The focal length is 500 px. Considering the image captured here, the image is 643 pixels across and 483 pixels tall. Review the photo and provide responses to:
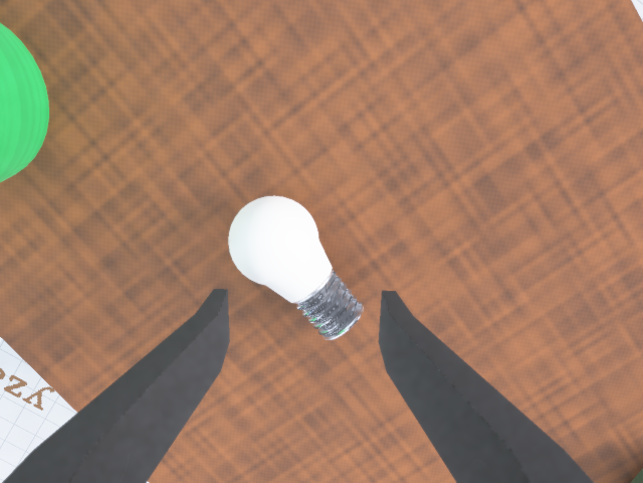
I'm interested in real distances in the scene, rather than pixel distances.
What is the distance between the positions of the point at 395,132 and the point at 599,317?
0.097 meters

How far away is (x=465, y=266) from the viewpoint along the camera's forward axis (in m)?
0.168

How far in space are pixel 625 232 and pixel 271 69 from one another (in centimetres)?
12.6

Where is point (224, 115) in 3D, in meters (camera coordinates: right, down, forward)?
(-0.030, -0.039, 0.155)

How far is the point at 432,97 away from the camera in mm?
153

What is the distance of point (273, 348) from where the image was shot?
177 mm

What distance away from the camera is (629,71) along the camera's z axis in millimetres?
150

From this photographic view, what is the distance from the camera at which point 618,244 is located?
0.543 feet

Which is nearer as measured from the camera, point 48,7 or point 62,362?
point 48,7

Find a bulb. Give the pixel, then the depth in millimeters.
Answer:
(292, 263), 142 millimeters

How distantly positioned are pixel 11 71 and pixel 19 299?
80 millimetres

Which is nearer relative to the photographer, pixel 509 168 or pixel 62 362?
pixel 509 168

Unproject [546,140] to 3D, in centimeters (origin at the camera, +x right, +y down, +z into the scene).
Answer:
(7.1, -3.2, 15.6)

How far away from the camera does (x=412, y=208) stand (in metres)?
0.163

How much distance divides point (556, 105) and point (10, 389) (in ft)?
0.699

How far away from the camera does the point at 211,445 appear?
189 millimetres

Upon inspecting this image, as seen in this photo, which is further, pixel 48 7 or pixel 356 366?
pixel 356 366

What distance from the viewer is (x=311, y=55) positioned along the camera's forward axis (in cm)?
15.0
